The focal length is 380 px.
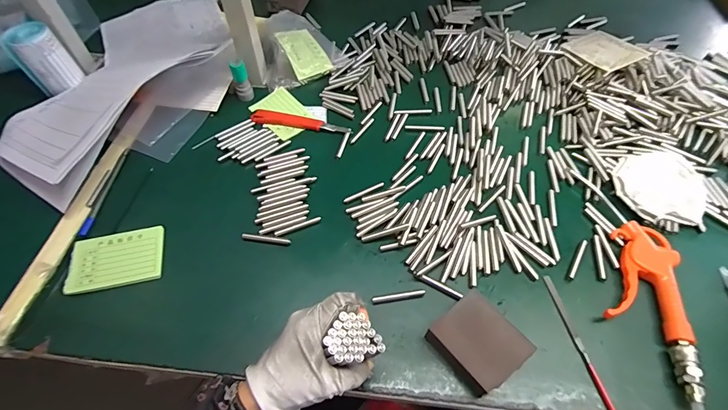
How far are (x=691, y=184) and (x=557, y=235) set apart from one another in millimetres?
193

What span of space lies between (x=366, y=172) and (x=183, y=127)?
280 millimetres

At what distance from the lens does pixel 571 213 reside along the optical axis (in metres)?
0.478

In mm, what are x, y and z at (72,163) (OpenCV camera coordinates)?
(-341, -48, 443)

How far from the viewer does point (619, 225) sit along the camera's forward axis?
45.8 cm

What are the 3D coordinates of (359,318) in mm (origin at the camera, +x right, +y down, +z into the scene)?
(-4, 100, 335)

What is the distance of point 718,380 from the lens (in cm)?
38.6

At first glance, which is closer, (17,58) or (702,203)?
(702,203)

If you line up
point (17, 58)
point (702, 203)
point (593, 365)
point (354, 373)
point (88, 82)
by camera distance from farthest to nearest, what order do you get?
point (88, 82) → point (17, 58) → point (702, 203) → point (593, 365) → point (354, 373)

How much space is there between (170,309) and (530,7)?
89.0cm

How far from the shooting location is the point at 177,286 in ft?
1.984

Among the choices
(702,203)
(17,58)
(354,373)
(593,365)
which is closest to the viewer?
(354,373)

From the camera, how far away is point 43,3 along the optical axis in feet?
1.725

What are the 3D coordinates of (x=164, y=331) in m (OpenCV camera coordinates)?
(-0.326, 0.206, 0.622)

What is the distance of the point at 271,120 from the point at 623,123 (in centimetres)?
52.1

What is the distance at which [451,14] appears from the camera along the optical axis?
0.742 m

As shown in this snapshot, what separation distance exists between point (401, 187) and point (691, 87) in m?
0.497

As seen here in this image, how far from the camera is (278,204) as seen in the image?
0.475 metres

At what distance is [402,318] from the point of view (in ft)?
1.333

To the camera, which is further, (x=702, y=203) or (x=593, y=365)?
(x=702, y=203)

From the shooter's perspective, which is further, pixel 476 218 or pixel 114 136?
pixel 114 136

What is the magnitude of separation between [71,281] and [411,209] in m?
0.394

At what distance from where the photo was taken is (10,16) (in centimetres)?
57.4
